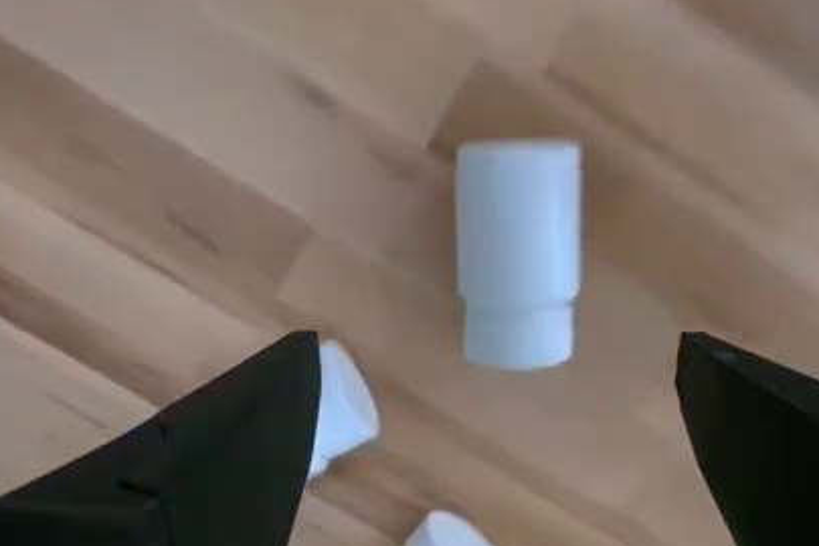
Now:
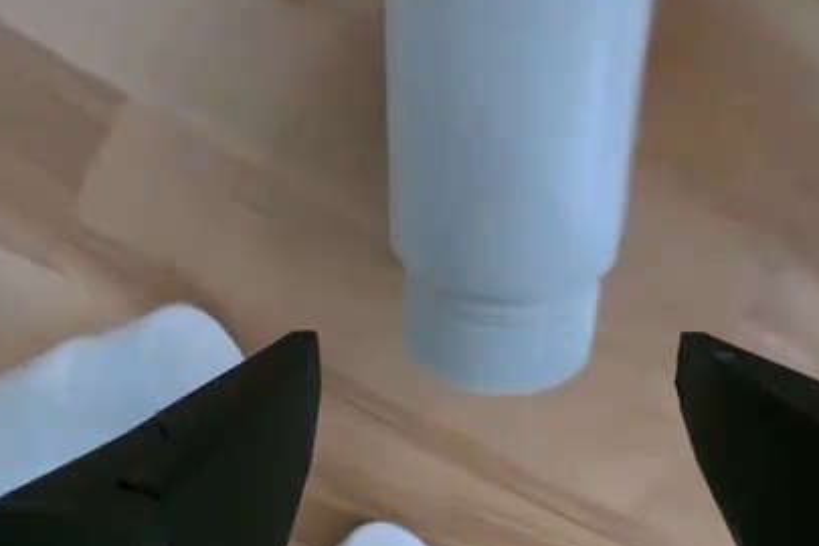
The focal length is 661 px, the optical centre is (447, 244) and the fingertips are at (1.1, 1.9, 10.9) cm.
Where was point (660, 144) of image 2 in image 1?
[602, 249]
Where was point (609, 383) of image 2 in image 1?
[597, 405]
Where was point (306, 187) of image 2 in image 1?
[408, 277]
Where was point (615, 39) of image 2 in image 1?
[564, 179]
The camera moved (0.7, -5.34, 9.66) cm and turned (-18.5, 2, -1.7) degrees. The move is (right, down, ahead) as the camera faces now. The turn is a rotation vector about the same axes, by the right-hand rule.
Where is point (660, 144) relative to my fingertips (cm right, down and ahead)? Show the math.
Match in image 1: (602, 249)
Lens distortion: small
Without the rotation = (602, 249) rotated by (18.5, -2, 1.7) degrees = (588, 34)
Disparity in y = 34 − 144 = -110 px
Pixels from centre = 34 − 244 = -210 px
Depth = (focal length × move down − pixels from centre × move ahead) / disparity = (661 × (-5.34) − (-210) × 9.66) / (-110) = (-3529.74 − (-2028.6)) / (-110) = -1501.14 / (-110) = 13.6 cm
Right of the camera = (x − centre x) × depth / focal length = (660 − 447) × 13.6 / 661 = 4.4 cm
Down from the camera = (y − centre y) × depth / focal length = (144 − 244) × 13.6 / 661 = -2.1 cm
From the fingertips = (right, down, depth) − fingertips = (4.4, -2.1, 13.6) − (1.1, 1.9, 10.9) = (3.3, -4.0, 2.7) cm
Is that point where the fingertips would close? no
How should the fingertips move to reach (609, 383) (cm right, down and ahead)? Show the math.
Match in image 1: (597, 405)
Lens distortion: small
Without the rotation = (597, 405) rotated by (18.5, -2, 1.7) degrees = (568, 192)
Disparity in y = 192 − 383 = -191 px
Pixels from centre = 192 − 244 = -52 px
Depth = (focal length × move down − pixels from centre × move ahead) / disparity = (661 × (-5.34) − (-52) × 9.66) / (-191) = (-3529.74 − (-502.32)) / (-191) = -3027.42 / (-191) = 15.9 cm
Right of the camera = (x − centre x) × depth / focal length = (609 − 447) × 15.9 / 661 = 3.9 cm
Down from the camera = (y − centre y) × depth / focal length = (383 − 244) × 15.9 / 661 = 3.3 cm
From the fingertips = (right, down, depth) − fingertips = (3.9, 3.3, 15.9) − (1.1, 1.9, 10.9) = (2.8, 1.4, 5.0) cm
Is that point where the fingertips would close? no
